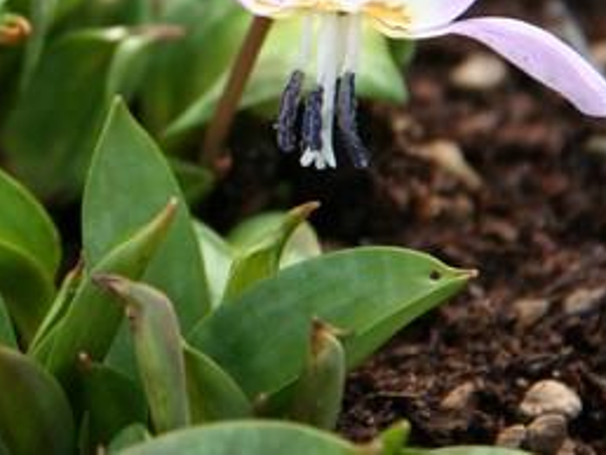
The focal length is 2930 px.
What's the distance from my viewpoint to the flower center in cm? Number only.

30.1

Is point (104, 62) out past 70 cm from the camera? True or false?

false

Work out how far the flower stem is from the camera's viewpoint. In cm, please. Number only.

32.3

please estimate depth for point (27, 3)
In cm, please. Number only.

32.8

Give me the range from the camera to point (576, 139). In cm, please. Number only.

37.2

